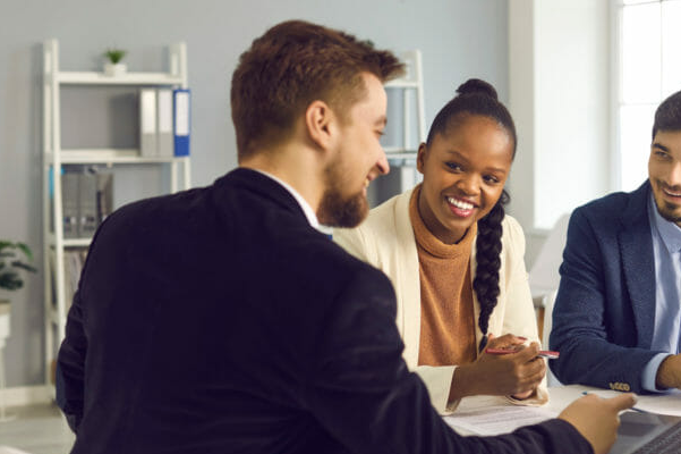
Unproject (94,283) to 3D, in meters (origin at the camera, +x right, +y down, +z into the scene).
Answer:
(-0.31, 0.07, 1.31)

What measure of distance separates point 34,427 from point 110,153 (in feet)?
4.21

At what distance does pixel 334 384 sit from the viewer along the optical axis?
3.61ft

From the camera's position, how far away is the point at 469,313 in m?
2.05

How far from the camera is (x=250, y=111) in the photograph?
1339 mm

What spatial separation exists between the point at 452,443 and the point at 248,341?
0.26 metres

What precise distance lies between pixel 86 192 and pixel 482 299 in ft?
10.2

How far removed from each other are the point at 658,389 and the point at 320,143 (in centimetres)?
91

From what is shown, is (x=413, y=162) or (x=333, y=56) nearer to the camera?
(x=333, y=56)

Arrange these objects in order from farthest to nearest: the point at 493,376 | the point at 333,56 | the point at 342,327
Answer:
the point at 493,376 → the point at 333,56 → the point at 342,327

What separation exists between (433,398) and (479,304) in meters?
0.36

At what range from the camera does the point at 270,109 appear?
1.32 metres

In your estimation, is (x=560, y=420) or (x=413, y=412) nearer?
(x=413, y=412)

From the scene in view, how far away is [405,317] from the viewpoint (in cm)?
196

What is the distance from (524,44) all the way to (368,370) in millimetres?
4781

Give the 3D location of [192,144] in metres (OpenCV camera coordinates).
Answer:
(-0.73, -0.40, 5.11)

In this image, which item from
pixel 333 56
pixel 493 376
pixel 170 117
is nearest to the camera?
pixel 333 56

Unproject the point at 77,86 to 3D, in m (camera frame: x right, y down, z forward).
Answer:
(-1.23, -0.65, 4.89)

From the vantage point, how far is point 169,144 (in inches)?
190

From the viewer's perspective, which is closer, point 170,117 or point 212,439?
point 212,439

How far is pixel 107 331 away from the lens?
4.10ft

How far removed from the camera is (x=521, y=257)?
84.2 inches

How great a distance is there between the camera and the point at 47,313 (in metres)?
4.87
